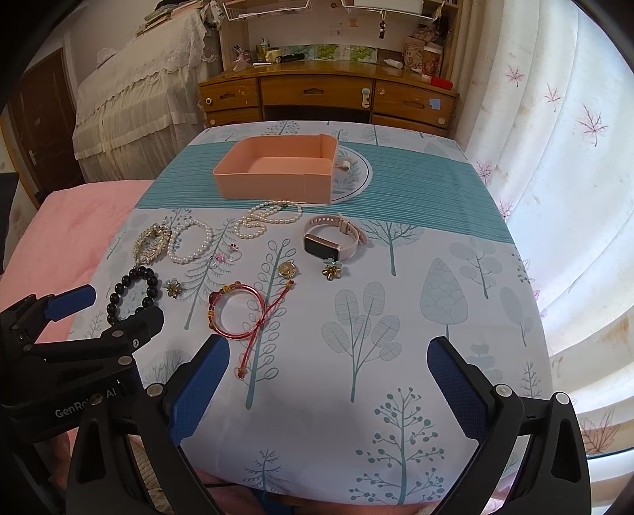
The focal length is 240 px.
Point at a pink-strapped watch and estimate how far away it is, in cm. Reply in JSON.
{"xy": [316, 245], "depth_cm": 26.1}
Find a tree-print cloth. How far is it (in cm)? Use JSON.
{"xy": [337, 412], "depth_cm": 18.4}
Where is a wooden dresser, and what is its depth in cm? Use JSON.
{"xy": [302, 90], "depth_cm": 80.9}
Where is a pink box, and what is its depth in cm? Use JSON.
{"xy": [267, 179], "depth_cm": 30.2}
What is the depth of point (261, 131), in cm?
48.3
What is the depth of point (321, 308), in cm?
24.0
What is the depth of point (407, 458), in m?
0.155
